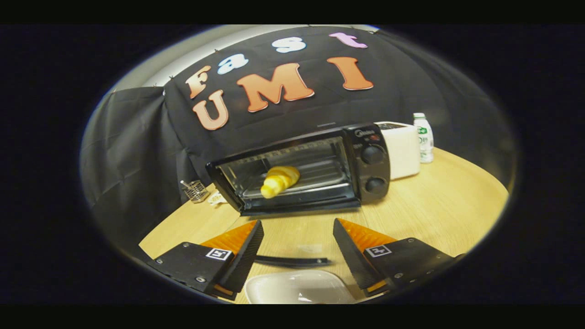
What's the distance from my viewpoint to the white appliance located at (404, 153)? Answer in a sentence.
=> That's 28.7cm.
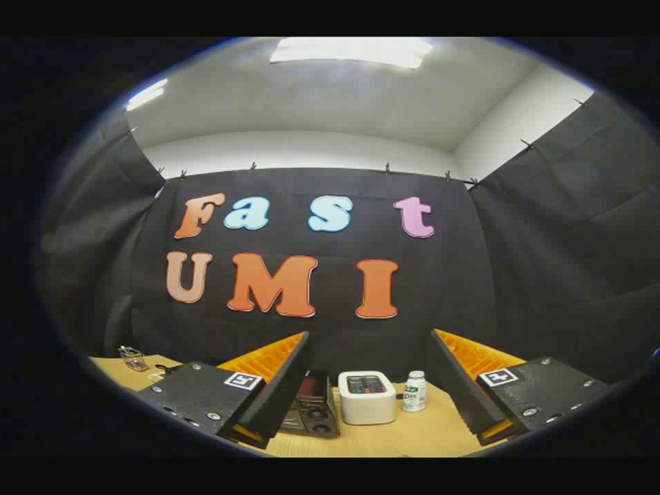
What's the distance from my viewpoint to the small white bottle located at (414, 391)? Answer in a sentence.
=> That's 41.2cm.
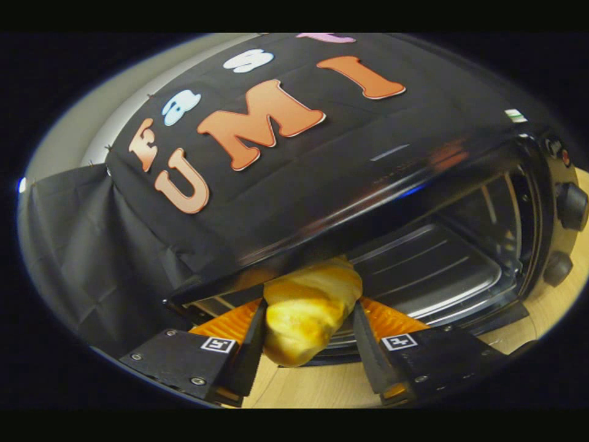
What's the distance from my viewpoint to the spot at pixel (227, 345)? Answer in a sentence.
=> That's 6.9cm.
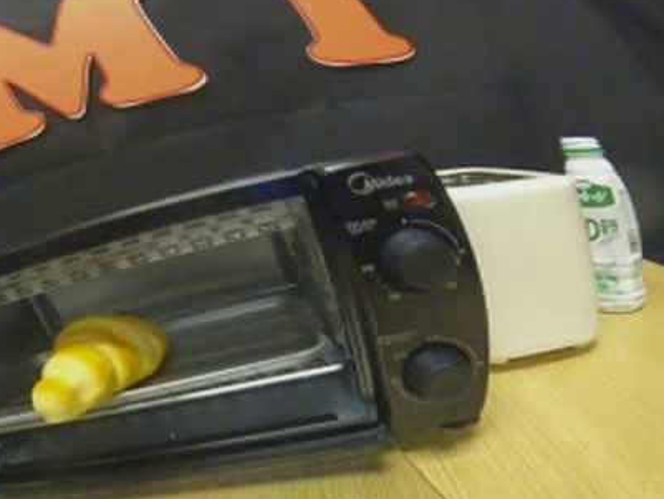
What's the distance from my viewpoint to the white appliance located at (535, 261)? Answer in a sentence.
=> That's 37.9cm.
